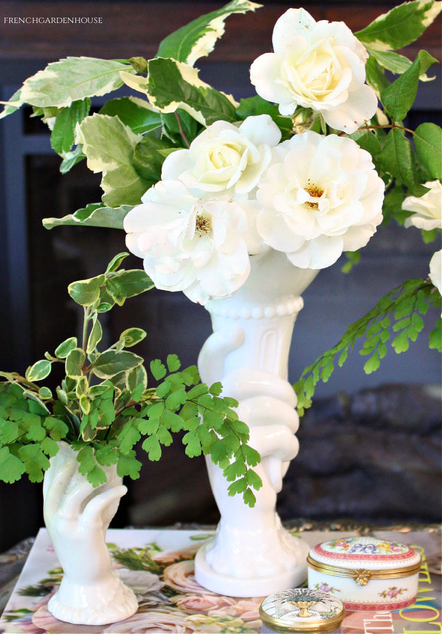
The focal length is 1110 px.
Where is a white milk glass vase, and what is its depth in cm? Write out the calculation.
Pixel: (269, 423)
Endpoints: (248, 595), (261, 256)
Size in pixels = √((261 - 248)² + (595 - 256)²) = 339 px
True size ≈ 20.0 cm
Distance = focal length × true size / size in pixels = 1110 × 20.0 / 339 = 65.5 cm
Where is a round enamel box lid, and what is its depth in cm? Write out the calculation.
Pixel: (365, 555)
Endpoints: (309, 552), (419, 558)
Size in pixels = √((419 - 309)² + (558 - 552)²) = 110 px
True size ≈ 6.3 cm
Distance = focal length × true size / size in pixels = 1110 × 6.3 / 110 = 63.6 cm
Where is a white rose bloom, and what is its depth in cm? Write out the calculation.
Pixel: (319, 200)
Endpoints: (295, 266), (342, 138)
Size in pixels = √((342 - 295)² + (266 - 138)²) = 136 px
True size ≈ 7.0 cm
Distance = focal length × true size / size in pixels = 1110 × 7.0 / 136 = 57.1 cm
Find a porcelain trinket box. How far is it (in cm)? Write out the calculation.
Pixel: (365, 573)
Endpoints: (307, 564), (417, 580)
Size in pixels = √((417 - 307)² + (580 - 564)²) = 111 px
True size ≈ 6.3 cm
Distance = focal length × true size / size in pixels = 1110 × 6.3 / 111 = 63.0 cm
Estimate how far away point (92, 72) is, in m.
0.614
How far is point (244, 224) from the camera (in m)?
0.557
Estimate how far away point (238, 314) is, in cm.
64.6
